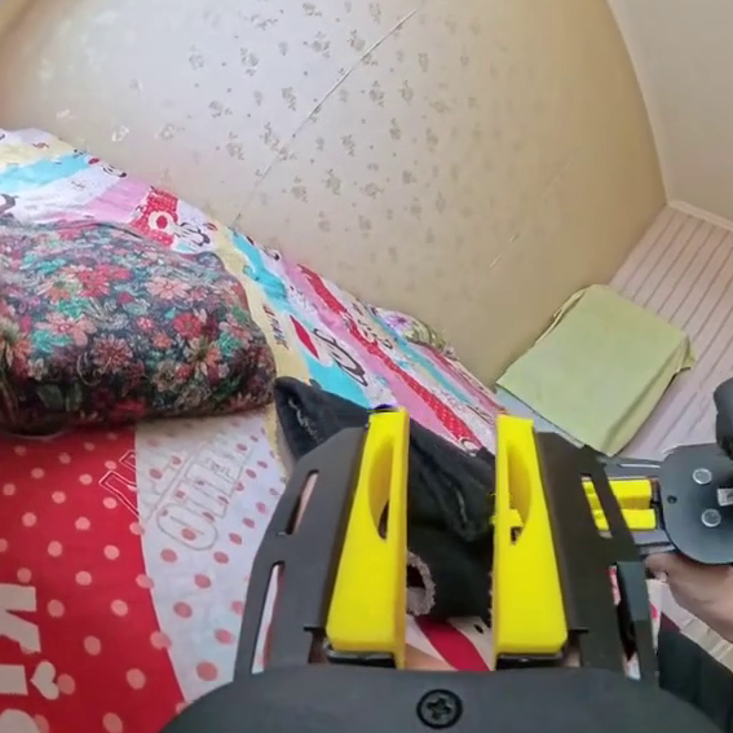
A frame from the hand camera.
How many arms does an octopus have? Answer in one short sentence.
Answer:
An octopus has eight arms.
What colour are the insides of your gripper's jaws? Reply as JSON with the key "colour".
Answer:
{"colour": "yellow"}
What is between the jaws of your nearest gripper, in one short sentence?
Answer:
Dark, soft-looking fabric is between the jaws.
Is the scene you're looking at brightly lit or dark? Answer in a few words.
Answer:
Brightly lit
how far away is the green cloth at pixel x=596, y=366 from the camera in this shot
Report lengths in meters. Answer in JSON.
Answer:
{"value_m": 2.36}
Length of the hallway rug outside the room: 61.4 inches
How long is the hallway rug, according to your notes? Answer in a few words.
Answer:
61.4 inches
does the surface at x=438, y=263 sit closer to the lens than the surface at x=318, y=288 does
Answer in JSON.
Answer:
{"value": false}
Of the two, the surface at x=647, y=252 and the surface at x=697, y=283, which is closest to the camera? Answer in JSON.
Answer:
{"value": "surface at x=697, y=283"}
